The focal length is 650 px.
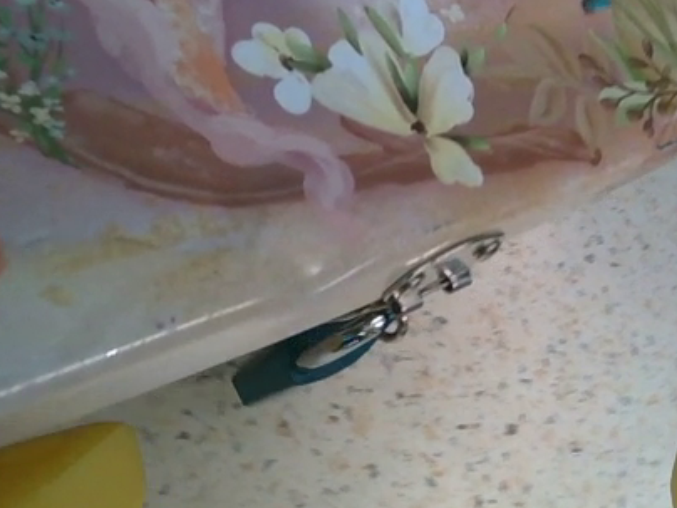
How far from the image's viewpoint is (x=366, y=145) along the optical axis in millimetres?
86

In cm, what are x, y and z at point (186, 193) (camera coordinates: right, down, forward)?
(-1.7, -0.7, 7.4)

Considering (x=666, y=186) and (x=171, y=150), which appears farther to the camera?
(x=666, y=186)

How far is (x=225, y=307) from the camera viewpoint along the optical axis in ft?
0.238

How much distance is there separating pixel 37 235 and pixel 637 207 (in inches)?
8.93

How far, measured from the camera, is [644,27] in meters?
0.123

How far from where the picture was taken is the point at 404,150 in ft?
0.291

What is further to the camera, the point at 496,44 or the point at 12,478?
the point at 496,44

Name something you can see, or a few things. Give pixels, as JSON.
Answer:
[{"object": "padlock", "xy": [299, 362]}]

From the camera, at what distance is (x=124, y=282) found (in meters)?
0.069

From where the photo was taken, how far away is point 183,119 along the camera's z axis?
76 millimetres

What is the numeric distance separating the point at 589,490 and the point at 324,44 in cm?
16.0

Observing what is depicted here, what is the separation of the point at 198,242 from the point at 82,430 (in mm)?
35

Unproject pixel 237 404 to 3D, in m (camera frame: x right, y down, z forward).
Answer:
(-0.023, 0.034, 0.154)

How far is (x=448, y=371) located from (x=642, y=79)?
0.312 ft

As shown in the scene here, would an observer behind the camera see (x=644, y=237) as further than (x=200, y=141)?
Yes

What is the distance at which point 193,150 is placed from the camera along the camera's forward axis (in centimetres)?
7.6

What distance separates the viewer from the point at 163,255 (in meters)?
0.071
